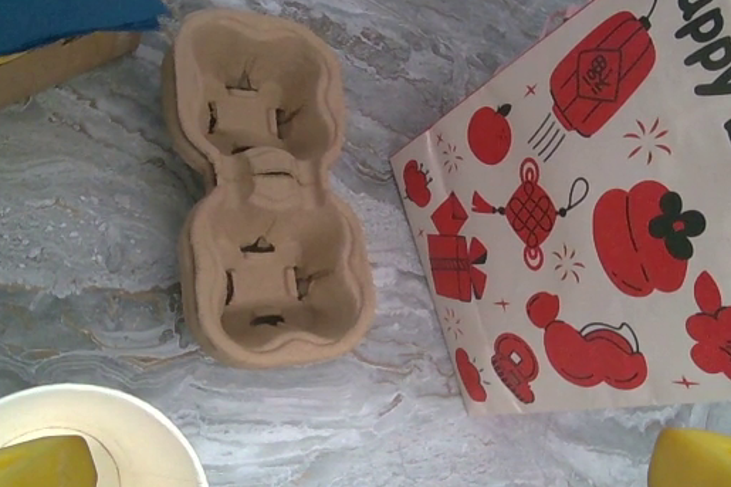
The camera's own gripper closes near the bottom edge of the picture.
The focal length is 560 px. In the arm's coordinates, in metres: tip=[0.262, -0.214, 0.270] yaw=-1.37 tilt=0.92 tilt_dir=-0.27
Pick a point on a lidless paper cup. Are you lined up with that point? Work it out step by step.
Lidless paper cup: pixel (112, 482)
Where the gripper would land if it went straight down: (201, 459)
Error right in the image ≈ -0.013 m
Error up in the image ≈ -0.011 m
Image right, in the arm's axes = (cos(yaw), sin(yaw)) = (cos(-1.37), sin(-1.37)) = (0.199, -0.980)
Image up, in the arm's axes = (-sin(yaw), cos(yaw)) = (0.980, 0.199)
Move = error right × image right + error up × image up = -0.013 × (0.199, -0.980) + (-0.011) × (0.980, 0.199) = (-0.013, 0.011) m
Target = tip + move = (0.262, -0.214) + (-0.013, 0.011) = (0.249, -0.203) m
Length of the move = √((-0.013)² + 0.011²) = 0.017 m
Lined up (within 0.02 m)? 0.017 < 0.02, so yes
